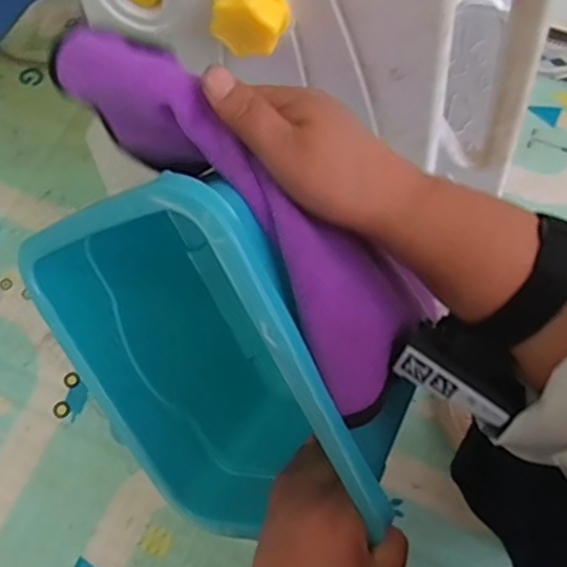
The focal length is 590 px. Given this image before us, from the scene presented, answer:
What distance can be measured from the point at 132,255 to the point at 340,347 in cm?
17.0

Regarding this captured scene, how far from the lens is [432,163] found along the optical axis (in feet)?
1.68

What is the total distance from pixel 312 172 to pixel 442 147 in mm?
255

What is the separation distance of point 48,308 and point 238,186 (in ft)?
0.53

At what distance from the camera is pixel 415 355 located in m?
0.31

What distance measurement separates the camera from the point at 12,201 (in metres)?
0.93

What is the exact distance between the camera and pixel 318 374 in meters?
0.30

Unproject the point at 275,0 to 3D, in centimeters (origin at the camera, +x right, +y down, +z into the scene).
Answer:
(-0.5, -18.6, 39.1)

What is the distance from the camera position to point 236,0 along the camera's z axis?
381mm

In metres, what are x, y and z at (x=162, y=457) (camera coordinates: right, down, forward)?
(-0.085, 0.121, 0.415)

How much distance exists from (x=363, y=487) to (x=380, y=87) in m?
0.29

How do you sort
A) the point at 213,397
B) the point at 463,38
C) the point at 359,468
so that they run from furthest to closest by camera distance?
the point at 463,38 > the point at 213,397 > the point at 359,468

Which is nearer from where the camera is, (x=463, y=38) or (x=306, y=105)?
(x=306, y=105)

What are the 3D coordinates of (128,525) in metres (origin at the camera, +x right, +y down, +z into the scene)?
(-0.193, 0.301, 0.739)

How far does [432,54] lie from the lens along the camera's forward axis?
0.41 metres

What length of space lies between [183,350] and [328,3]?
252 millimetres

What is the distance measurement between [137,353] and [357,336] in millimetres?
179

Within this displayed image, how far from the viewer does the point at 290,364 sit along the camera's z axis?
289 millimetres

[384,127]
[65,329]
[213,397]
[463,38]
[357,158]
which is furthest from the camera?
[463,38]

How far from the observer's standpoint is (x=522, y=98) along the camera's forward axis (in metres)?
0.43

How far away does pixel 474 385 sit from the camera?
0.31 metres

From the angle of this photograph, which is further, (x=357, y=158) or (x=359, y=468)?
(x=359, y=468)
